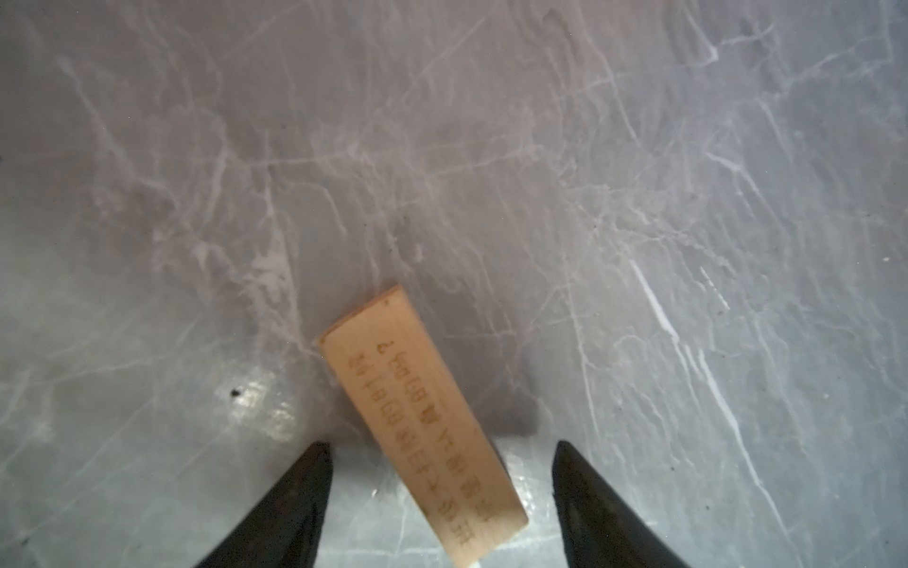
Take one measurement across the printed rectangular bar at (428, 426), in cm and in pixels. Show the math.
True size ≈ 7.7 cm
Edge pixels: (356, 311), (501, 543)
Apparent size = √((501 - 356)² + (543 - 311)²) = 274 px
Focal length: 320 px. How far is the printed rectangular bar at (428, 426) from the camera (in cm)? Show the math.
Depth = focal length × true size / apparent size = 320 × 7.7 / 274 = 9.0 cm
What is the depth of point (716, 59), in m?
0.102
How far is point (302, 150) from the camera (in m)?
0.089
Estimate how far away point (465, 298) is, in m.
0.099
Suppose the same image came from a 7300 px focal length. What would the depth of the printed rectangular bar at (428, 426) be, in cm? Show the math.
Depth = focal length × true size / apparent size = 7300 × 7.7 / 274 = 205.1 cm
